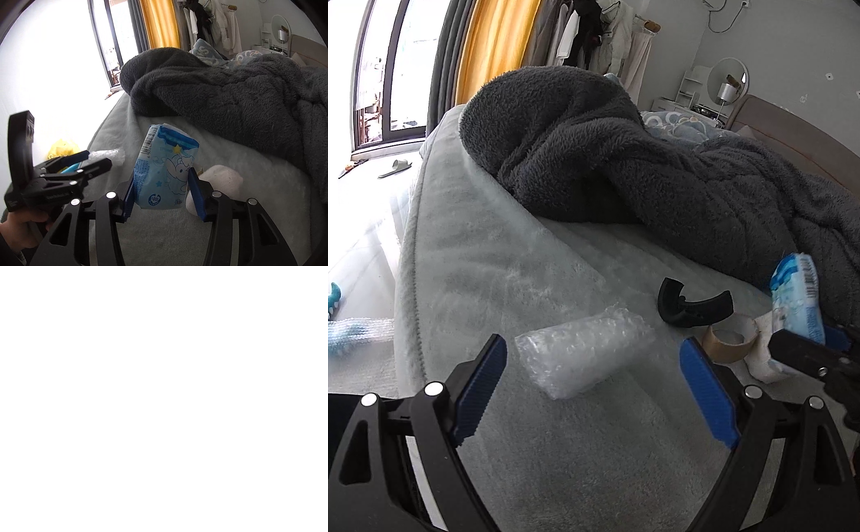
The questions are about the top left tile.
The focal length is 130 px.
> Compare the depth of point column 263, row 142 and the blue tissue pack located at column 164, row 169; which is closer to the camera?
the blue tissue pack located at column 164, row 169
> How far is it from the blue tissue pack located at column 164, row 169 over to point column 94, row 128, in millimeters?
about 1377 millimeters
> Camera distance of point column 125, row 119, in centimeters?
about 33.9 centimeters
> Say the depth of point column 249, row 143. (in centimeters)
about 20.0 centimeters
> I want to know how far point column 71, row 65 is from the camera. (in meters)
about 1.053 meters
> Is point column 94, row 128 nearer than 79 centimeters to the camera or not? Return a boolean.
false
